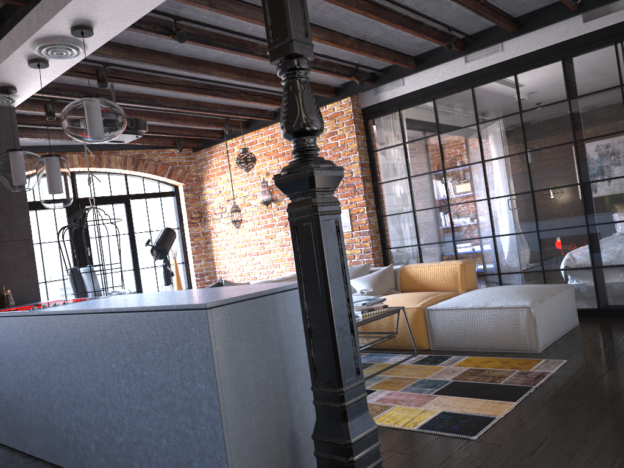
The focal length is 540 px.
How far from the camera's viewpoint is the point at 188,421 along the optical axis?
2.05 metres

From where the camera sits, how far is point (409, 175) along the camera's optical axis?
591 centimetres

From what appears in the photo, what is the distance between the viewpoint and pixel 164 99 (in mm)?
5630

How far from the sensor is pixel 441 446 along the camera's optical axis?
2458 mm

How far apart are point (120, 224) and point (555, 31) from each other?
4223cm

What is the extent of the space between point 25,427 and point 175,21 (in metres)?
2.81

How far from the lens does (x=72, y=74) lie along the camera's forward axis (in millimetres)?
4377

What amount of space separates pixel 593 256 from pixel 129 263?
4217cm

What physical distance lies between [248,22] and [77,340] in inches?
96.5

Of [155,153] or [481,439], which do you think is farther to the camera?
[155,153]

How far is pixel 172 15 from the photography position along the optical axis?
12.5 feet

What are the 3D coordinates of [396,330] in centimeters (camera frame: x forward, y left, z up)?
(420, -66, -72)

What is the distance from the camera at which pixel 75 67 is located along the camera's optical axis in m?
4.40

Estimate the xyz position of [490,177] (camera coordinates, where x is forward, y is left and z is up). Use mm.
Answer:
(5316, -1754, 589)

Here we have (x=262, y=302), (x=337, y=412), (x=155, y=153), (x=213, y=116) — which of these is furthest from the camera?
(x=155, y=153)

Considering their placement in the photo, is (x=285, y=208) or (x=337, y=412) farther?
(x=285, y=208)

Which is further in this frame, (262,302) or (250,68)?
(250,68)

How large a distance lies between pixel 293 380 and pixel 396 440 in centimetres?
75

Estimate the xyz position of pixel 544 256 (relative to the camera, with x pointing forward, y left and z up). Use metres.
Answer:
(5.04, -2.17, -0.18)

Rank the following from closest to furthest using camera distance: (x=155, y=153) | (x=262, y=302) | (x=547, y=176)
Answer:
(x=262, y=302) < (x=547, y=176) < (x=155, y=153)

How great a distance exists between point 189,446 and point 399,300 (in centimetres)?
295

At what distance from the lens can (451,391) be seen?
322 centimetres

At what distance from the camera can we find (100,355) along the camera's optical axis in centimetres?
246
